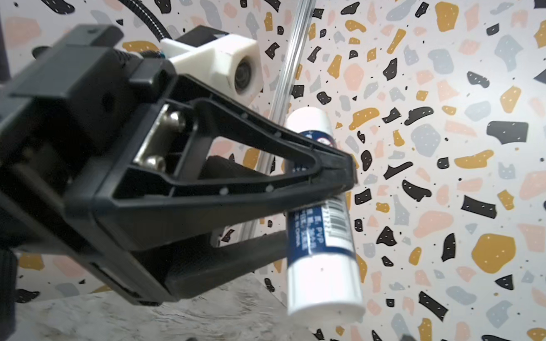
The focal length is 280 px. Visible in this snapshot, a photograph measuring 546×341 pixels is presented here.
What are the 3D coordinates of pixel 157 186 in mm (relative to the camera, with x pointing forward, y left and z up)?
(90, 35, -5)

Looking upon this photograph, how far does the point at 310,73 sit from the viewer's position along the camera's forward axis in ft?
2.530

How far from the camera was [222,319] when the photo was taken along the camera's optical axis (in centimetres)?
60.2

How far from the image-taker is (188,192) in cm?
9.0

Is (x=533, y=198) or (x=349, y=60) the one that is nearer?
(x=533, y=198)

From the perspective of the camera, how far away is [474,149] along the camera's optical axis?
0.463m

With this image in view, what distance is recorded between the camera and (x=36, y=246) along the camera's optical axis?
0.114 m

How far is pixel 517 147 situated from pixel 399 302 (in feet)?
1.085

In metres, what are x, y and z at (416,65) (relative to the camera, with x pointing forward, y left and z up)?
(0.562, -0.295, 0.200)

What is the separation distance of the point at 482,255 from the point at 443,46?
0.371 metres

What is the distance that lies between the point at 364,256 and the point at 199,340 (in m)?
0.366

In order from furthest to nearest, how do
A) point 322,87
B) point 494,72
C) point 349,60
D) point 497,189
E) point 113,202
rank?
point 322,87 > point 349,60 > point 494,72 > point 497,189 > point 113,202

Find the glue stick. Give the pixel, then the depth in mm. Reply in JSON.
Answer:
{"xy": [324, 277], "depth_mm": 83}

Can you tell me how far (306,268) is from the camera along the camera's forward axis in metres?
0.086

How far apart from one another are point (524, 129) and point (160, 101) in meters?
0.540

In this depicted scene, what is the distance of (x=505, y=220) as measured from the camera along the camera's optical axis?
0.414 meters

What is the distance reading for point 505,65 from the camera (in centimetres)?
44.9

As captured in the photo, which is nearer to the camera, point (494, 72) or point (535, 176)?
point (535, 176)
